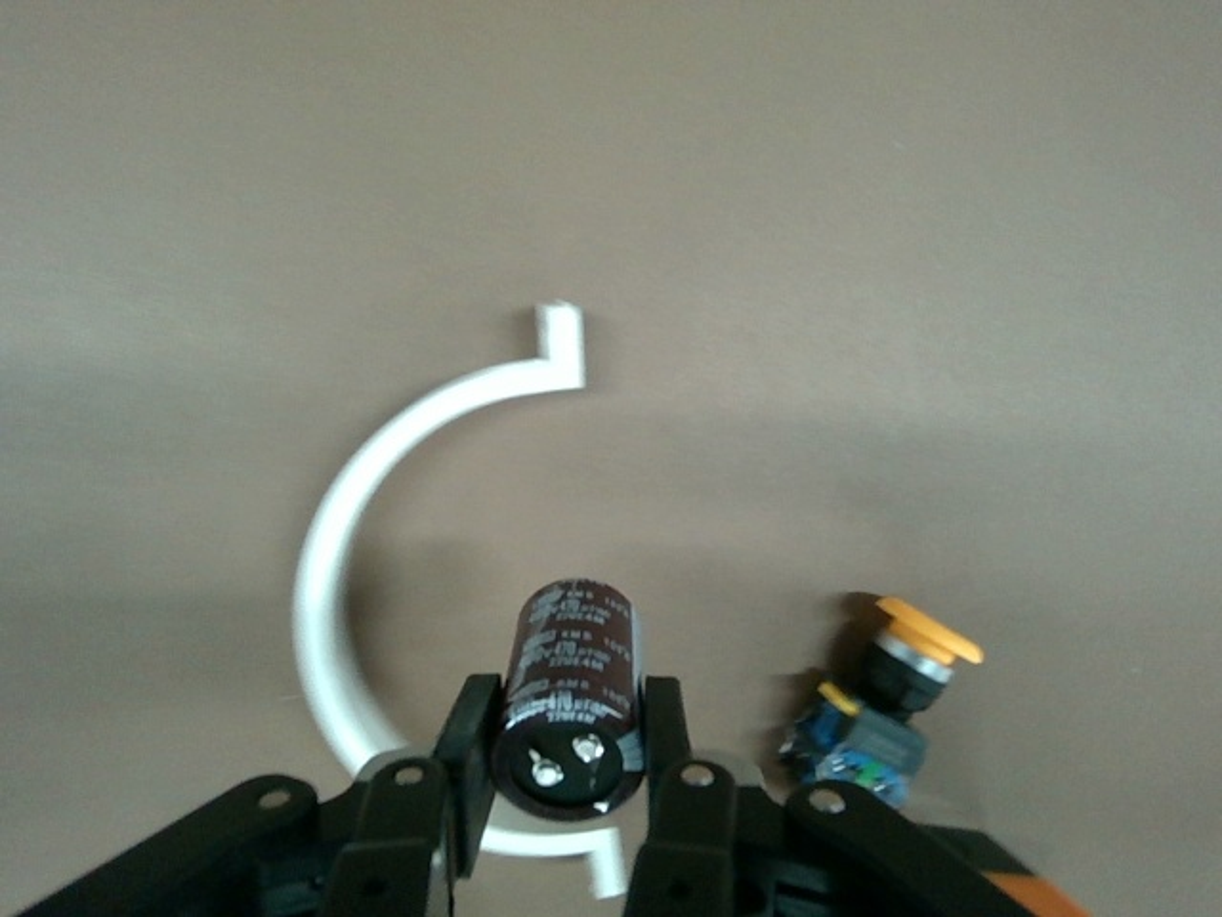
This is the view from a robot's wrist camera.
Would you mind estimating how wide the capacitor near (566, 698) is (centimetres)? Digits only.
2.6
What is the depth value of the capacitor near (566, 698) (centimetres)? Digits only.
13.3
